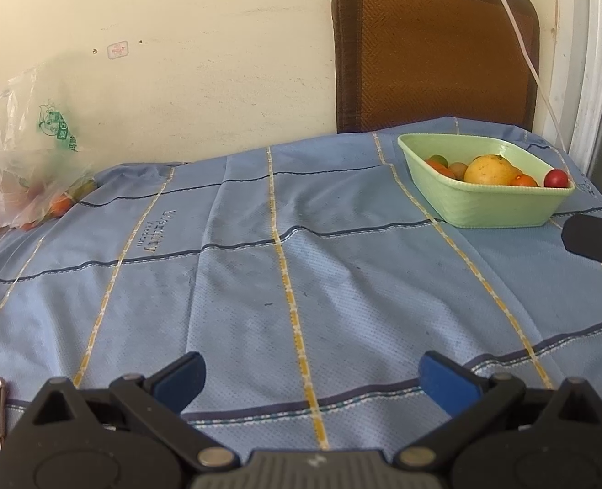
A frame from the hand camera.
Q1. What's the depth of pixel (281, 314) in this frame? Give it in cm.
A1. 22.8

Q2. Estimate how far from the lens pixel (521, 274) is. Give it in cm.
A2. 23.9

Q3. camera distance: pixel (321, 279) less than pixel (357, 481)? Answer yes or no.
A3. no

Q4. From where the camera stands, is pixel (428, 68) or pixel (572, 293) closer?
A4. pixel (572, 293)

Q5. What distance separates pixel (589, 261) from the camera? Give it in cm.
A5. 24.6

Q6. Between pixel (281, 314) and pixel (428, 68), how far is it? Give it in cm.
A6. 44.0

